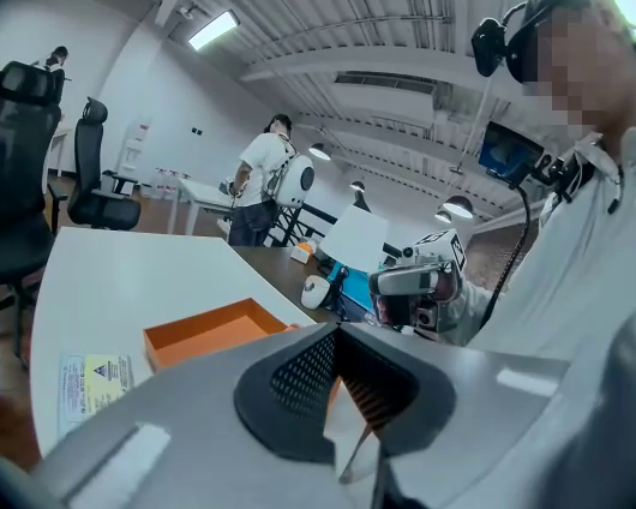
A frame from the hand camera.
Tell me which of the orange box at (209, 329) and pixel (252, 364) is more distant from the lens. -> orange box at (209, 329)
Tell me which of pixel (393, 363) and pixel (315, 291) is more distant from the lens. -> pixel (315, 291)
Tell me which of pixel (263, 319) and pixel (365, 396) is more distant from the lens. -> pixel (263, 319)
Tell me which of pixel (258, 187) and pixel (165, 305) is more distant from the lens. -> pixel (258, 187)
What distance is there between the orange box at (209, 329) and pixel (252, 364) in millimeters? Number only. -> 340
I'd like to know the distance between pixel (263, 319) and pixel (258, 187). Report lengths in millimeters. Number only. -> 1277
